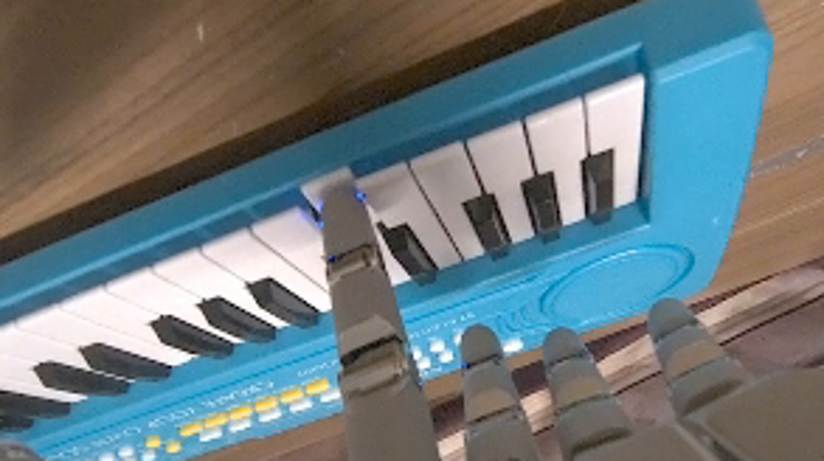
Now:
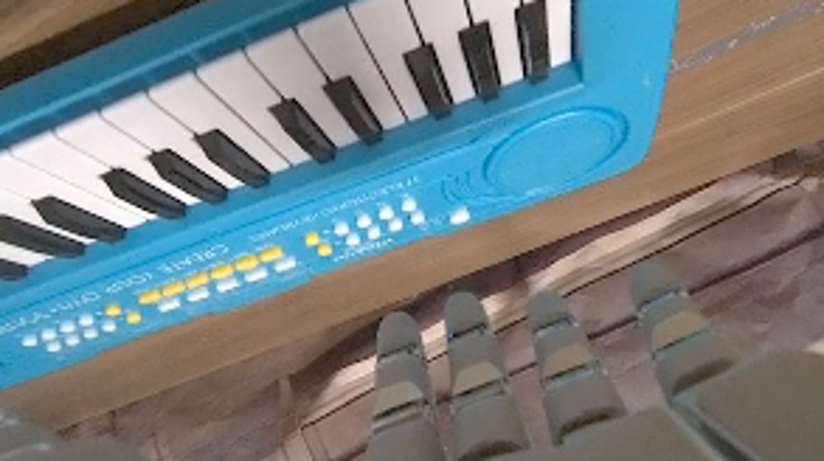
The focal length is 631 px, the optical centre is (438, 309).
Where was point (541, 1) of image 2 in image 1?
[609, 152]
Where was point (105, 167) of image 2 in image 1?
[154, 315]
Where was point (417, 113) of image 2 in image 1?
[474, 254]
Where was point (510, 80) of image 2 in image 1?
[571, 221]
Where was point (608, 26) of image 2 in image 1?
[679, 172]
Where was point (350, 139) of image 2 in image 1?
[402, 279]
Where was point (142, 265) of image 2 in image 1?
[185, 401]
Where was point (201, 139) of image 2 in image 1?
[252, 286]
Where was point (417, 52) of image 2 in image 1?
[477, 200]
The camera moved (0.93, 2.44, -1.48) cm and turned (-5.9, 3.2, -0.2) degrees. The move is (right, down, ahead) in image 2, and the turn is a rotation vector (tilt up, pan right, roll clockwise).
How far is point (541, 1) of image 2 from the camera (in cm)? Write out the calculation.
In image 1: (609, 152)
Lens distortion: small, but non-square pixels can throw off triangulation
Depth ~ 19.0 cm
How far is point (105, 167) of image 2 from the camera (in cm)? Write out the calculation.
In image 1: (154, 315)
Lens distortion: small, but non-square pixels can throw off triangulation
Depth ~ 21.3 cm
